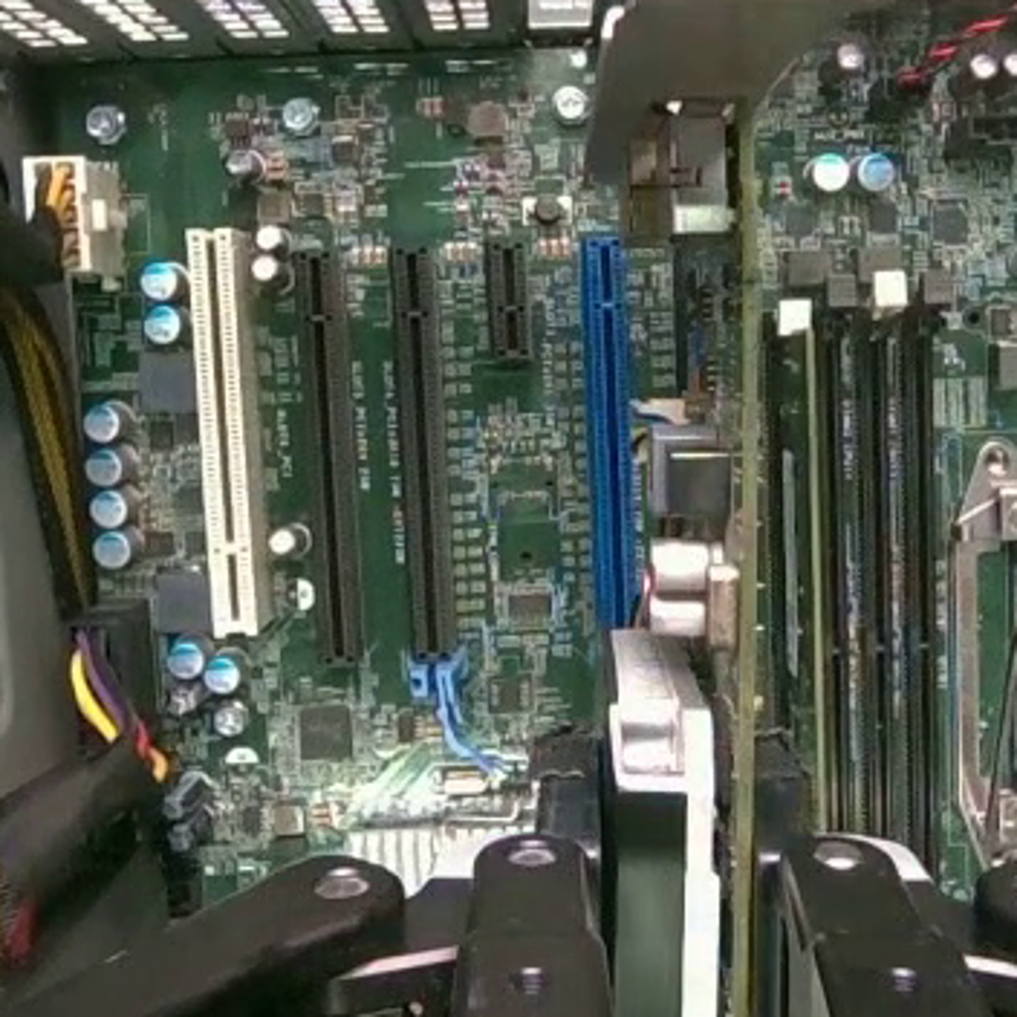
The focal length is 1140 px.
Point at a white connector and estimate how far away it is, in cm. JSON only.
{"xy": [221, 255], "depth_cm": 23.4}
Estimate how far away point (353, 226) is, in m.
0.25
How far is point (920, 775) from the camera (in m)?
0.26
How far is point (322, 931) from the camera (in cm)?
9.3
